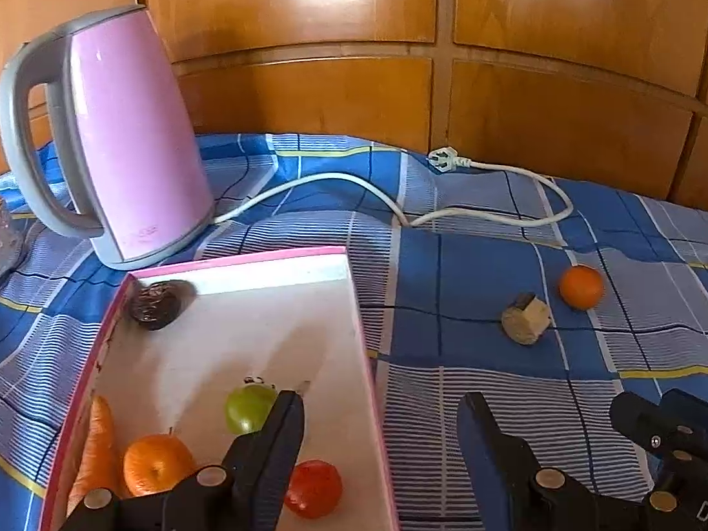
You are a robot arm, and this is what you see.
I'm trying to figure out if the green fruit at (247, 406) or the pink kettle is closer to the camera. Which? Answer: The green fruit
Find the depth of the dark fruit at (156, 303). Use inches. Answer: 11 inches
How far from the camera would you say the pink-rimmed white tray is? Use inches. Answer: 12 inches
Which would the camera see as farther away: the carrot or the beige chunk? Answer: The beige chunk
